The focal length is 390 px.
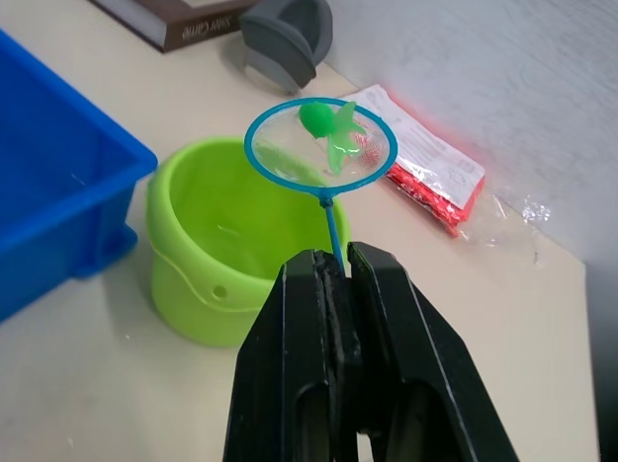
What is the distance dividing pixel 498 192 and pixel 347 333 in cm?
58.2

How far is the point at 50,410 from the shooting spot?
0.194 metres

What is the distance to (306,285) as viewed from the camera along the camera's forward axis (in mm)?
71

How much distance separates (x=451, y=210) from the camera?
17.88 inches

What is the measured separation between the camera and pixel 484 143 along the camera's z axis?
1.819 ft

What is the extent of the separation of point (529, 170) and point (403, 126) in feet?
0.621

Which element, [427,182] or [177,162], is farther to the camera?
[427,182]

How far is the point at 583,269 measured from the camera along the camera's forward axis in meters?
0.550

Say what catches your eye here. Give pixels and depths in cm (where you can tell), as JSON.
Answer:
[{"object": "green fish", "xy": [328, 127], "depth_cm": 20.1}, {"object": "net", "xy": [319, 144]}, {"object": "green bucket", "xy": [217, 239], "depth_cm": 27.4}]

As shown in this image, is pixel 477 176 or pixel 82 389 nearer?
pixel 82 389

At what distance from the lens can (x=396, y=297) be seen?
0.221 feet

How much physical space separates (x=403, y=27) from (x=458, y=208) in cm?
27.0

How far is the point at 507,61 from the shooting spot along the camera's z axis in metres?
0.493

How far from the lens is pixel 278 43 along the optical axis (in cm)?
44.6

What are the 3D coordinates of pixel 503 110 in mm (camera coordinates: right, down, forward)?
(266, -165, 522)

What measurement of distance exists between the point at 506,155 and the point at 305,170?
46.6cm

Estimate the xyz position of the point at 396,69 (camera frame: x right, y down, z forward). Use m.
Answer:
(0.128, -0.237, 0.565)

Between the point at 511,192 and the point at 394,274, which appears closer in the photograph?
the point at 394,274
